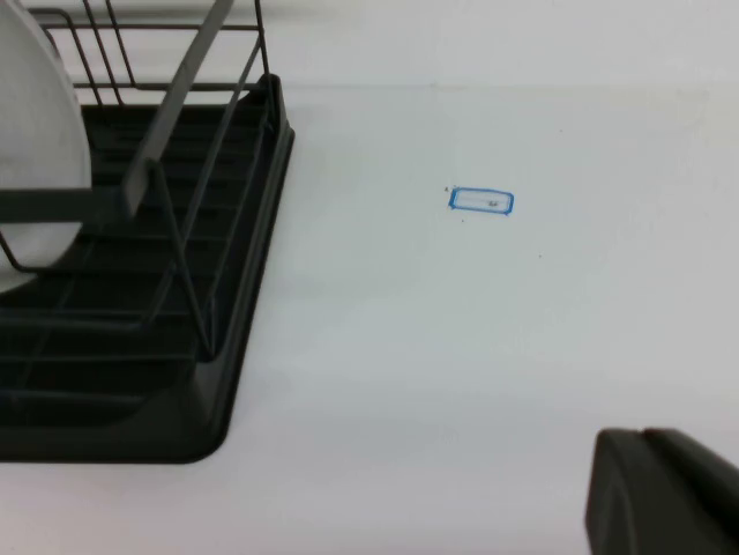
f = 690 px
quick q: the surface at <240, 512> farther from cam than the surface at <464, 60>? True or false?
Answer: false
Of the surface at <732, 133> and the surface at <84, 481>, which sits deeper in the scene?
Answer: The surface at <732, 133> is more distant.
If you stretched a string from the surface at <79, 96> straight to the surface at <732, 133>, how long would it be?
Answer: I'd say 45.7 cm.
